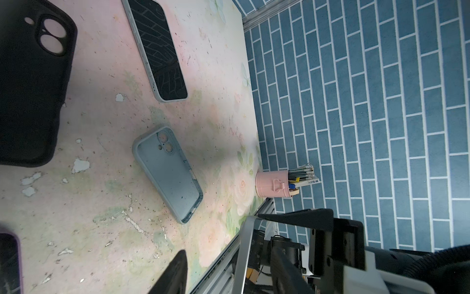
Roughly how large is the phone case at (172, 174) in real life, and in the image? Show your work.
Actual size ≈ 15.7 cm
Opposite edges: (146, 133), (194, 210)
Apparent size = sqrt((194 - 146)^2 + (210 - 133)^2) = 91 px
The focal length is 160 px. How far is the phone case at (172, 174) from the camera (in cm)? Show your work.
Distance from the camera = focal length * actual size / apparent size = 160 * 15.7 / 91 = 27.6 cm
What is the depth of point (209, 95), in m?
0.400
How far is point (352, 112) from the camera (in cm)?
57.8
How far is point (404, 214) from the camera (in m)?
0.550
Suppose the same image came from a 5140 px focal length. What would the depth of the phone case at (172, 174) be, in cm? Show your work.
Distance from the camera = focal length * actual size / apparent size = 5140 * 15.7 / 91 = 886.8 cm
